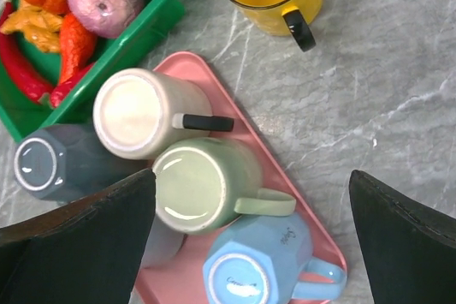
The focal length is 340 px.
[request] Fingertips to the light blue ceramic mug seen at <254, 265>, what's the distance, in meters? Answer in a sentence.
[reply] The light blue ceramic mug seen at <254, 265> sits 0.118 meters from the gripper's fingertips.
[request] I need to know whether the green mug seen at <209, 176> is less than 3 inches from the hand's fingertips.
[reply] no
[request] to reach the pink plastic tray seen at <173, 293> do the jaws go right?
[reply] no
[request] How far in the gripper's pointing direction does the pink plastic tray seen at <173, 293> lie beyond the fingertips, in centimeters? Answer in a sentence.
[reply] The approach depth from the fingertips to the pink plastic tray seen at <173, 293> is about 2.5 centimeters.
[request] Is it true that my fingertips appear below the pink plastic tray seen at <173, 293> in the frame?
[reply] No.
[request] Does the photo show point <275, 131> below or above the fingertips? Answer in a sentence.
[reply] In the photo, point <275, 131> is above the fingertips.
